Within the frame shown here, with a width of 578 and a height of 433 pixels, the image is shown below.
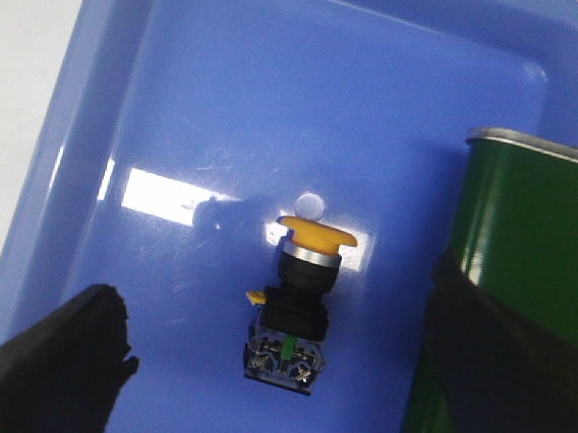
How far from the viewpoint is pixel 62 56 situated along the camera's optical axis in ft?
0.837

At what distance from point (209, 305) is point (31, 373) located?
0.189m

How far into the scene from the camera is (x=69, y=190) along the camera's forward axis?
9.25 inches

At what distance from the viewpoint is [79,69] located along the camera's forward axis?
22.9 cm

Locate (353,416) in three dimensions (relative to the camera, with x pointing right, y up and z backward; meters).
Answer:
(0.034, -0.104, -0.267)

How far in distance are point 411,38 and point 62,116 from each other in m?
0.185

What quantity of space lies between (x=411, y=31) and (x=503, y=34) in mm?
47

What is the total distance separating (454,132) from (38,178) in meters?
0.211

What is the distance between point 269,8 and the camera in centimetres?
26.8

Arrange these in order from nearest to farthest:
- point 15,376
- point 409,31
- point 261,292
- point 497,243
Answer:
point 15,376 → point 497,243 → point 261,292 → point 409,31

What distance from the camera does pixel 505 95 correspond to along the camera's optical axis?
276 mm

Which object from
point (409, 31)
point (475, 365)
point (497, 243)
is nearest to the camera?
point (475, 365)

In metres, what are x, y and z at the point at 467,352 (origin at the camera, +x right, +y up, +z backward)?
(0.034, -0.026, -0.099)

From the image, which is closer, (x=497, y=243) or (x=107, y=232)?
(x=497, y=243)

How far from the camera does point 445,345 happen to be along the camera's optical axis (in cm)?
10.8

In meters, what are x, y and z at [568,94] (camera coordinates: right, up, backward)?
(0.145, 0.064, -0.264)

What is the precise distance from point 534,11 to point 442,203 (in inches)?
4.13

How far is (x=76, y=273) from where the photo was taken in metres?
0.253

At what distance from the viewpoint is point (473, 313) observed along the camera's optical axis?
0.096 m

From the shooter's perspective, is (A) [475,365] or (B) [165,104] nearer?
(A) [475,365]

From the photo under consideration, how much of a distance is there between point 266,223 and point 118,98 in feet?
0.324

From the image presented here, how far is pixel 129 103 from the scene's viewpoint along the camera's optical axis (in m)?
0.257

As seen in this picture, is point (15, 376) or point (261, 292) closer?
point (15, 376)
